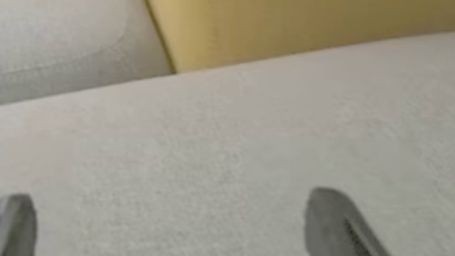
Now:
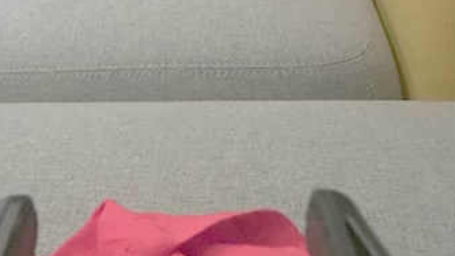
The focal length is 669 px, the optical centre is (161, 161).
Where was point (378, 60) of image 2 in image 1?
[139, 44]
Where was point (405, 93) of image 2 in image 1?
[170, 70]
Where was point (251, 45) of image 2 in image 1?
[7, 50]
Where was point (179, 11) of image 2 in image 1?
out of view
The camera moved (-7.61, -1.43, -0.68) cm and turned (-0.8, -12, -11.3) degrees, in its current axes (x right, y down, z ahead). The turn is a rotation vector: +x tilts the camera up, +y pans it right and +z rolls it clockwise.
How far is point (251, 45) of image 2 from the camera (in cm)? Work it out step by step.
Match in image 1: (7, 50)
Lens distortion: small
Without the rotation = (7, 50) rotated by (0.8, 12, 11.3) degrees = (174, 29)
Shift in x = 174 - 251 = -77 px
Pixels from centre = 174 - 161 = 13 px
Depth = (focal length × move right - pixels from centre × move ahead) / shift = (669 × (-7.61) - 13 × (-0.68)) / (-77) = (-5091.09 - (-8.84)) / (-77) = -5082.25 / (-77) = 66.0 cm
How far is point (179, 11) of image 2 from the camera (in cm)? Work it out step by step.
Match in image 1: out of view, so can't triangulate
Estimated depth ≈ 70.3 cm
